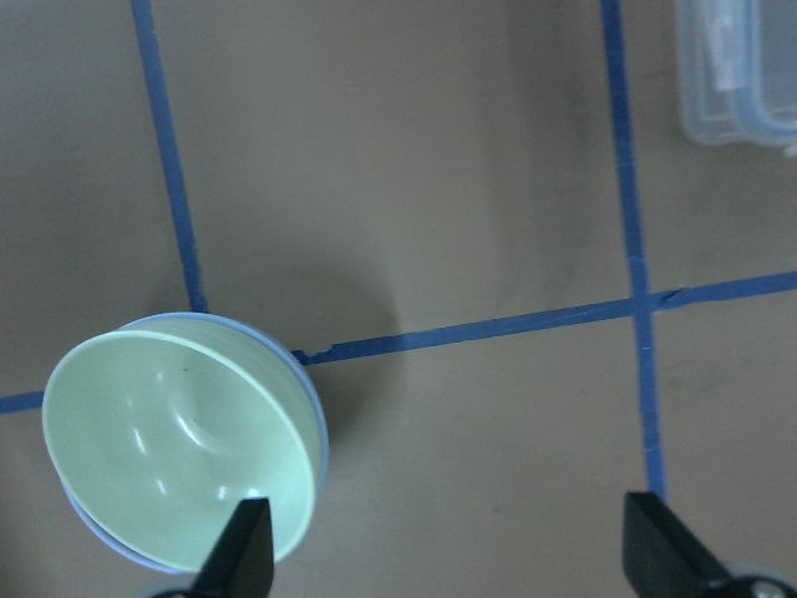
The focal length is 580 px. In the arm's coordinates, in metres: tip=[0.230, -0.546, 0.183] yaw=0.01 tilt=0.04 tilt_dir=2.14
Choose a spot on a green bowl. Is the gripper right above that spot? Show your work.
Green bowl: pixel (178, 416)
Where the gripper would land: (429, 377)
Error right in the image ≈ -0.140 m
Error up in the image ≈ -0.018 m
Image right, in the arm's axes = (cos(yaw), sin(yaw)) = (cos(0.01), sin(0.01)) = (1.000, 0.010)
Image up, in the arm's axes = (-sin(yaw), cos(yaw)) = (-0.010, 1.000)
Move = error right * image right + error up * image up = -0.140 * (1.000, 0.010) + (-0.018) * (-0.010, 1.000) = (-0.140, -0.019) m
Target = tip + move = (0.230, -0.546) + (-0.140, -0.019) = (0.090, -0.565) m
Length of the move = sqrt((-0.140)^2 + (-0.019)^2) = 0.141 m
Lined up (within 0.02 m)? 0.141 >= 0.02, so no
